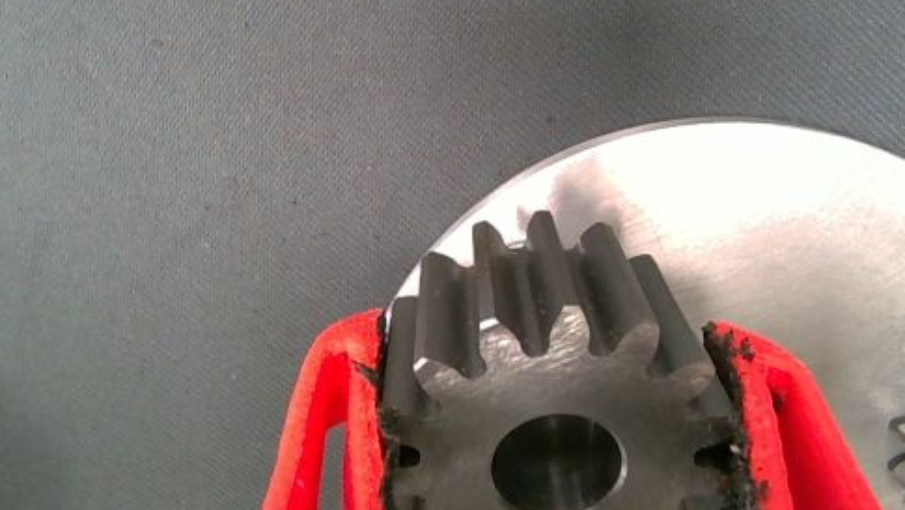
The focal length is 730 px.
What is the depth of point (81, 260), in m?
0.14
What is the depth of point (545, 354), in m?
0.08
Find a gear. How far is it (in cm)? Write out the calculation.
Position in the image: (551, 383)
Edge pixels: (383, 416), (717, 386)
Size in pixels = √((717 − 383)² + (416 − 386)²) = 335 px
Physical size ≈ 3.7 cm
Distance = focal length × physical size / size in pixels = 730 × 3.7 / 335 = 8.1 cm
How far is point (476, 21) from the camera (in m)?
0.13
